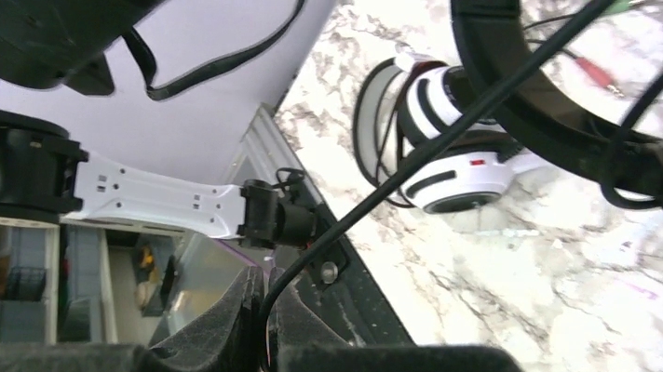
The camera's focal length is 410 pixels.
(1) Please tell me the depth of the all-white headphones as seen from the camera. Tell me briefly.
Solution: 332mm.
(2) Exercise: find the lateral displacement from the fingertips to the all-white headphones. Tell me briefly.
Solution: Should be 156mm to the right.
